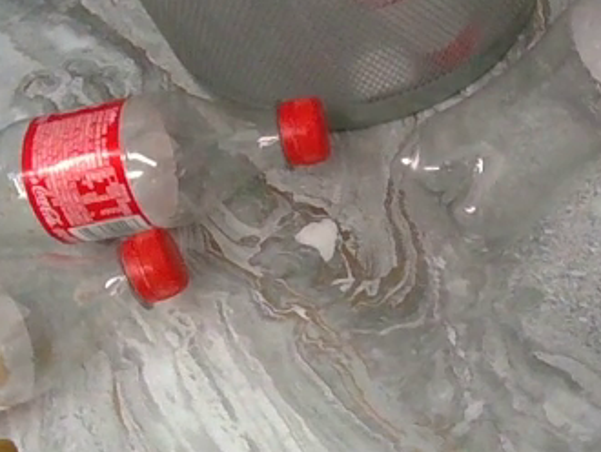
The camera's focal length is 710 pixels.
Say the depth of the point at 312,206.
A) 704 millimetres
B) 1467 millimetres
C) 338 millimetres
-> C
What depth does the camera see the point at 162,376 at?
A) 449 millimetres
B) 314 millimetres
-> B
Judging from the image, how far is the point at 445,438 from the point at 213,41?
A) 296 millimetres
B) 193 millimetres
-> B
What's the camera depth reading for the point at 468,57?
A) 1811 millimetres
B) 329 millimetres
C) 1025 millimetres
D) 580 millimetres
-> B
